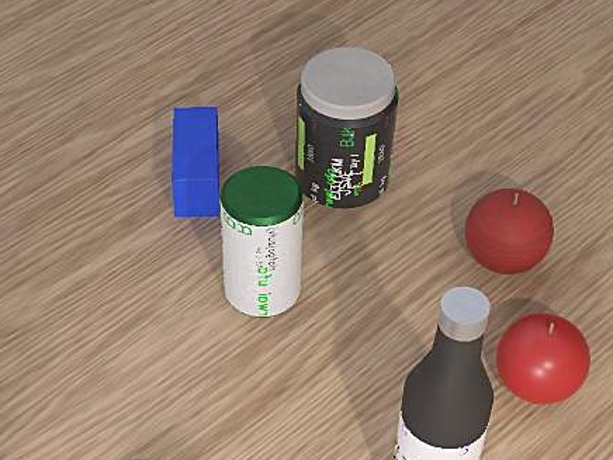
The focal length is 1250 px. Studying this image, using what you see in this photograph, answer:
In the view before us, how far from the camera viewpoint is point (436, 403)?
2.686ft

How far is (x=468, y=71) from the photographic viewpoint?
1.28 meters

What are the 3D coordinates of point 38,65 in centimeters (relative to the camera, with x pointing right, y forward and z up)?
(-27.5, 128.0, 16.9)

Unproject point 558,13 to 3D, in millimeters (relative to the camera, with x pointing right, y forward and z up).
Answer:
(263, 1348, 225)

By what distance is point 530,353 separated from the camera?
96.7 centimetres

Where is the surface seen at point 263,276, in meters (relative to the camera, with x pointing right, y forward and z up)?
(-0.035, 1.018, -0.038)

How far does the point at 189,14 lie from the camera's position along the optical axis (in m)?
1.34

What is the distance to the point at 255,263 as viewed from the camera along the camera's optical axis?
1.01m

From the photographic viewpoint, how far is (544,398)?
97.7 centimetres

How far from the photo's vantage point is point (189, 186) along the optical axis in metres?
1.11

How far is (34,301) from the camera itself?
1.07m

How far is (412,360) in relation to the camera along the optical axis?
40.75 inches
